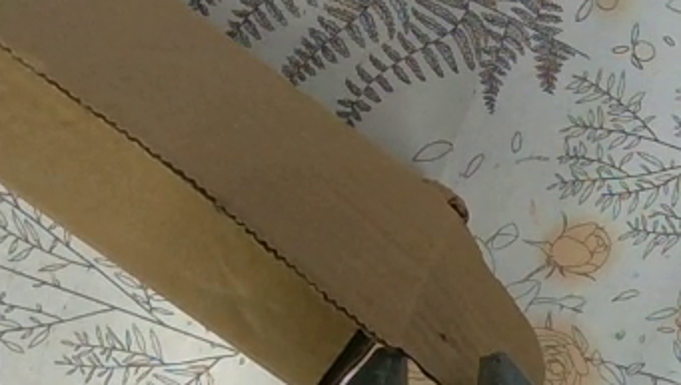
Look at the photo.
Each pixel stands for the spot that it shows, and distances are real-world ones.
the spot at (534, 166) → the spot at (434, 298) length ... 118 millimeters
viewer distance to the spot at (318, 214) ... 160 millimeters
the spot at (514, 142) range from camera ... 267 millimeters
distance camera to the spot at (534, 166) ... 267 millimeters
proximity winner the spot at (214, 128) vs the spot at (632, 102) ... the spot at (214, 128)
